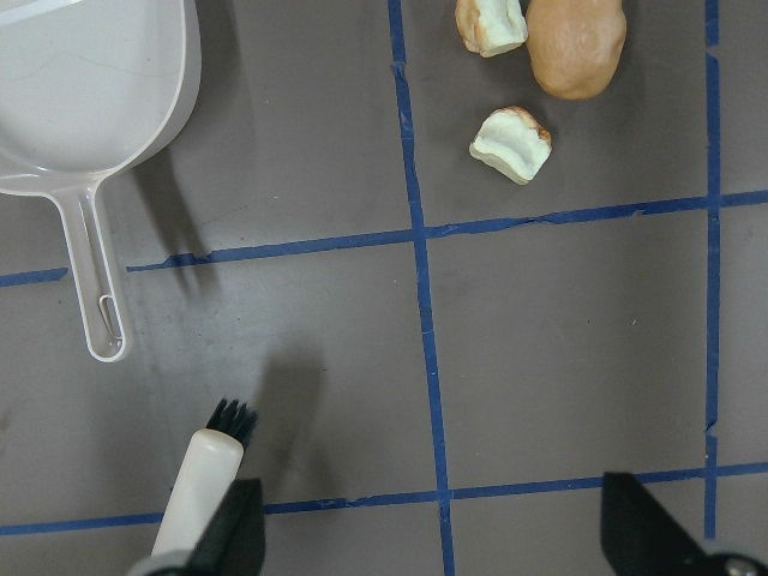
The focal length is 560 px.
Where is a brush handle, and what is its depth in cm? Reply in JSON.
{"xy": [214, 453], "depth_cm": 40.3}
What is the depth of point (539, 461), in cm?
49.6
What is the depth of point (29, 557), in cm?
53.6
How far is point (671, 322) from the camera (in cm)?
46.6
